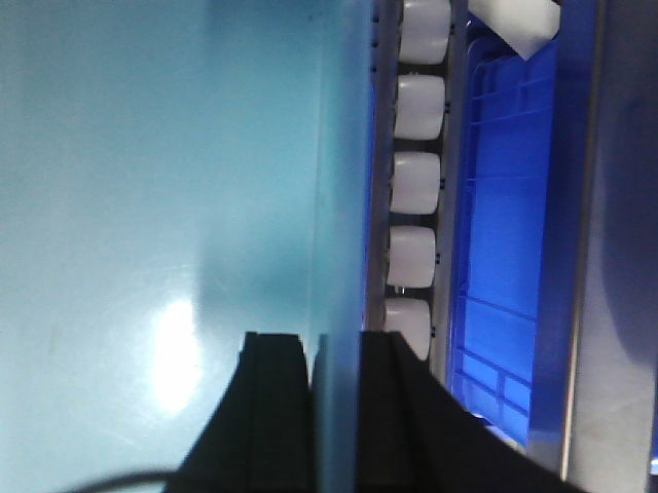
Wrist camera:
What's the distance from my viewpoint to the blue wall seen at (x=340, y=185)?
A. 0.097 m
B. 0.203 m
A
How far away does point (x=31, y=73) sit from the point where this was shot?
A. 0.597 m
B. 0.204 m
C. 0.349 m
B
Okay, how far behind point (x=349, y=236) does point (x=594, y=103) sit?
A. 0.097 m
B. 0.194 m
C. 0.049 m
A
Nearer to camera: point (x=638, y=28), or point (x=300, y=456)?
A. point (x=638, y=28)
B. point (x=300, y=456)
B
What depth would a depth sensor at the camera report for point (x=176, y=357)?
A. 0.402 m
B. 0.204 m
B
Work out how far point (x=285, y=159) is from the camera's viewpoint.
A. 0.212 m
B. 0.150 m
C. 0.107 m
A
